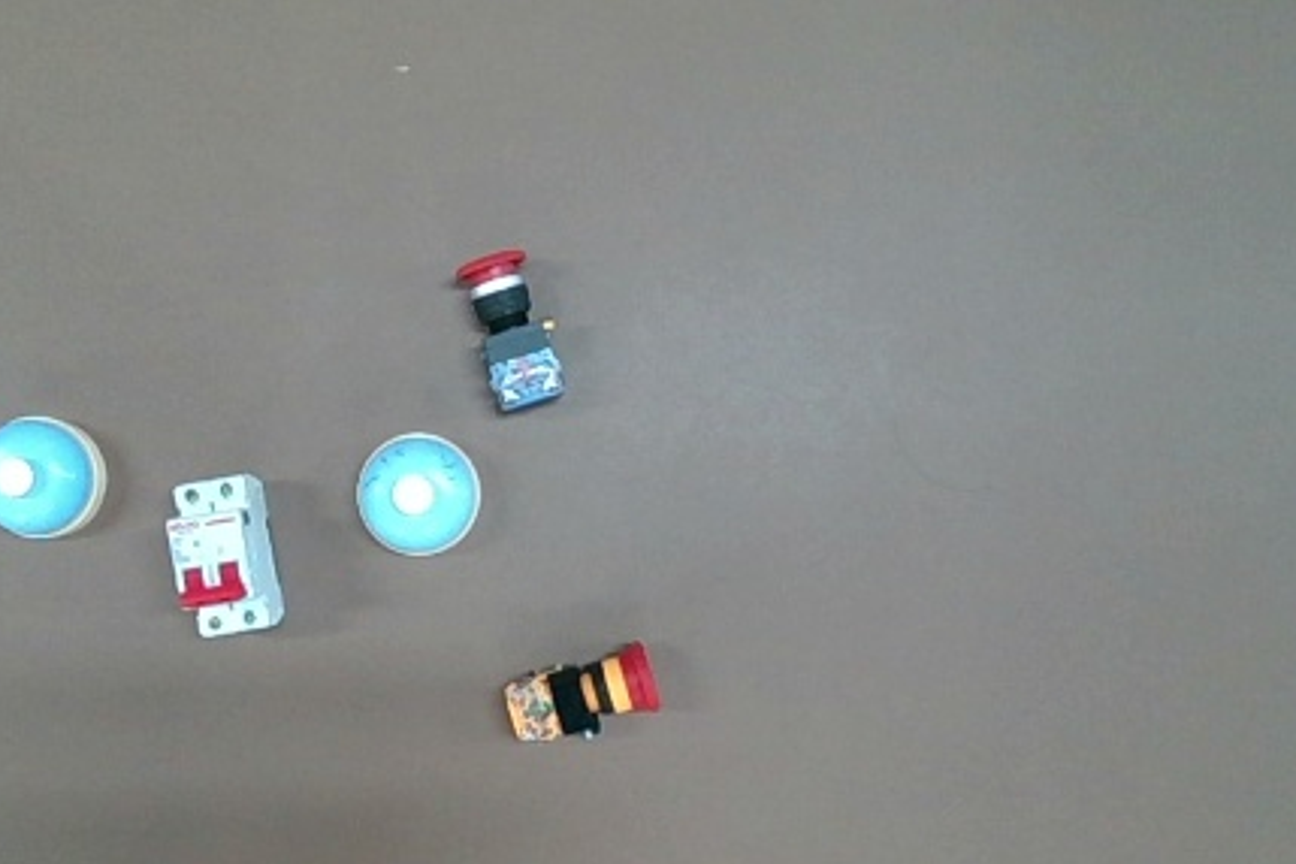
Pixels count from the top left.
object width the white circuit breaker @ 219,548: 5 cm.
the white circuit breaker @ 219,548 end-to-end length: 8 cm.
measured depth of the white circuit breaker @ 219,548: 56 cm.
